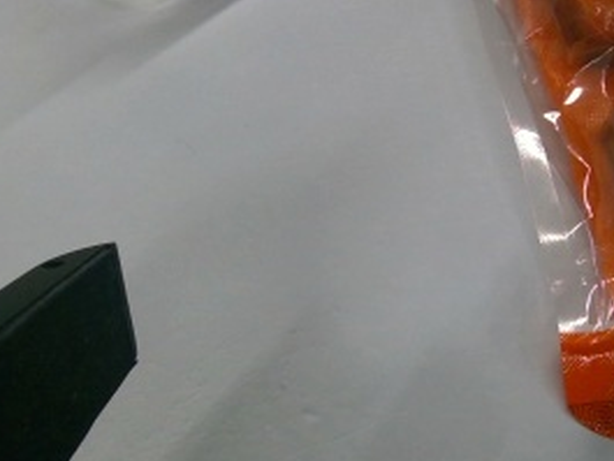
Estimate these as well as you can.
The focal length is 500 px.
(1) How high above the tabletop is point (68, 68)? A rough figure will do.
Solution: 0 cm
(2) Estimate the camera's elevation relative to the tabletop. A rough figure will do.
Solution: 12 cm
